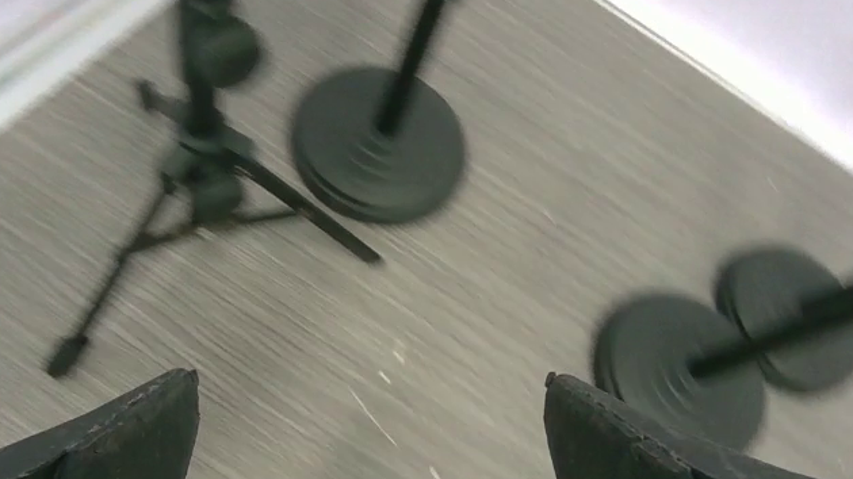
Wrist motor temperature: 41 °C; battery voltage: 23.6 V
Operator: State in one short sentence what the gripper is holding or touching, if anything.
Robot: The gripper is not holding or touching anything.
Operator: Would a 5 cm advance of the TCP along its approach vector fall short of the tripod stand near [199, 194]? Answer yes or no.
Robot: yes
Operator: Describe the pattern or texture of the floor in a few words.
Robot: Grey with fine, wood-like streaks
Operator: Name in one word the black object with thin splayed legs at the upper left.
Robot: Tripod
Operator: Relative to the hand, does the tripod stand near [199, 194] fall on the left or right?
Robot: left
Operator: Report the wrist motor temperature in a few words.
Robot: 41 °C
